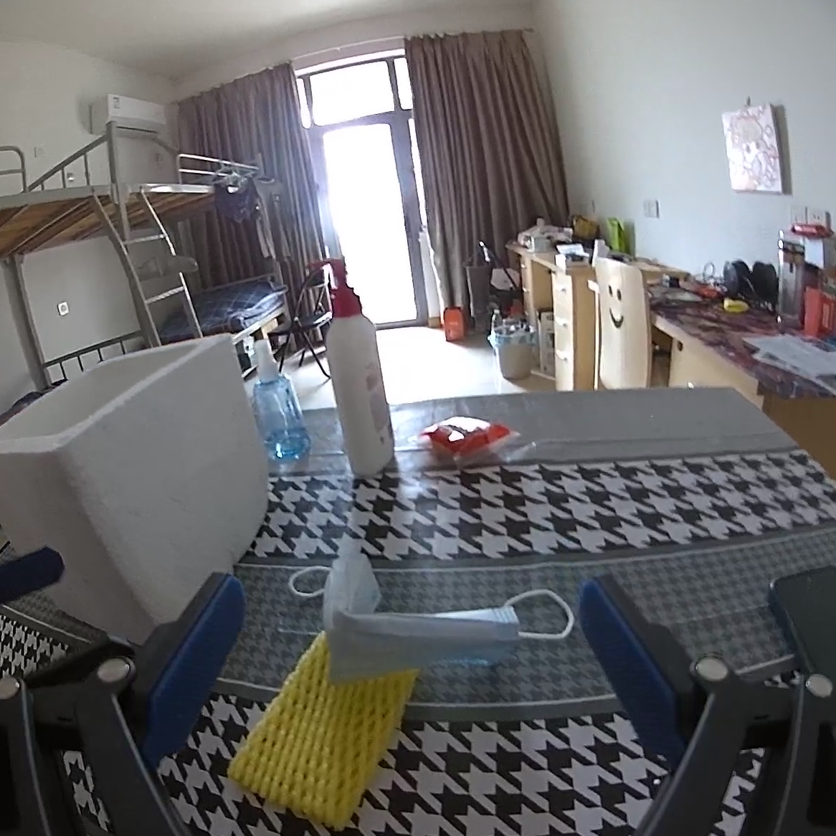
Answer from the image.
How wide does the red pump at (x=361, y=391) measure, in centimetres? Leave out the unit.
4.3
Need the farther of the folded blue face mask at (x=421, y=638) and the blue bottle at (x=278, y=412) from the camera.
blue bottle
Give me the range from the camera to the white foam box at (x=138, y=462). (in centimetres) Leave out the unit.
21.0
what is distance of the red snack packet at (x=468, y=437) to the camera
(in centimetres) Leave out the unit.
39.2
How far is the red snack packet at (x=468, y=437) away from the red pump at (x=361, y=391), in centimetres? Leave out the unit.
10.5
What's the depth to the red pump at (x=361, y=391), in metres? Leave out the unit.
0.364
